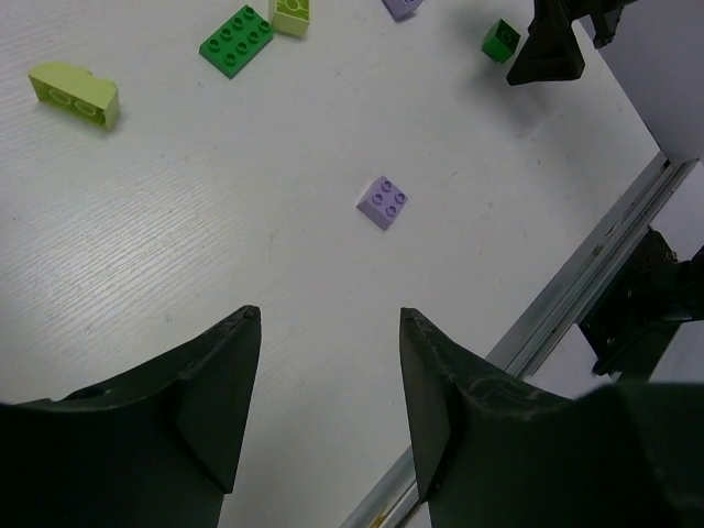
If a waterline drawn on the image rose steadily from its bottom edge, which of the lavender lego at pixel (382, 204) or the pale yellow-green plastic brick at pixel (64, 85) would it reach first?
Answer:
the lavender lego
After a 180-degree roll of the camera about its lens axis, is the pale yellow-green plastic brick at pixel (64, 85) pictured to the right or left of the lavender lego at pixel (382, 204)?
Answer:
right
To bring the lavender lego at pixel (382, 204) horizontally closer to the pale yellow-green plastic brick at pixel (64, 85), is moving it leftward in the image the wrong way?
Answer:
no
